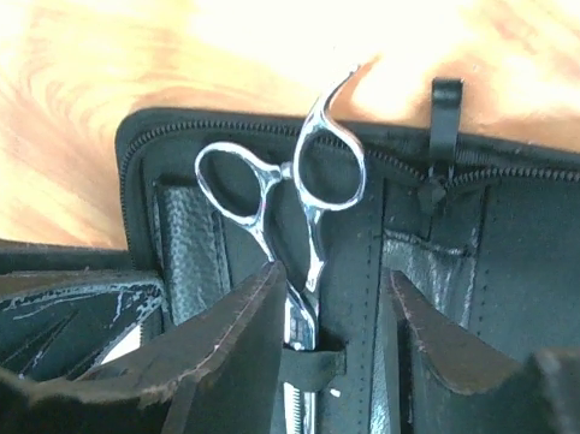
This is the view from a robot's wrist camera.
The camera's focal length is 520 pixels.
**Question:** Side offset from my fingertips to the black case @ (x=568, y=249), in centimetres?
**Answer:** Right by 7.1 cm.

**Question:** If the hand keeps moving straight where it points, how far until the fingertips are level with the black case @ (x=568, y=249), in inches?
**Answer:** 0.3 in.

